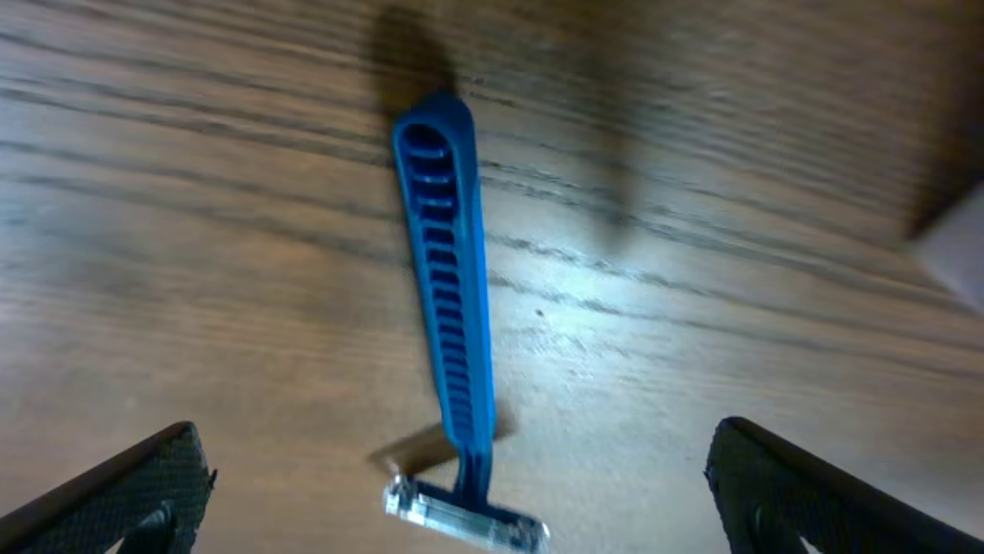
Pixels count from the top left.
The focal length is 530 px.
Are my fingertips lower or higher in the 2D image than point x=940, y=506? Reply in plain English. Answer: The fingertips are higher in the 2D image.
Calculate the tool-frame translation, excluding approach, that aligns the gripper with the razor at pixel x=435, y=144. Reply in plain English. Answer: Move the gripper 0.3 cm left and 5.4 cm up.
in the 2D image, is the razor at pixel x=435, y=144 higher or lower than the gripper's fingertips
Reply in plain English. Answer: The razor at pixel x=435, y=144 is higher in the 2D image.
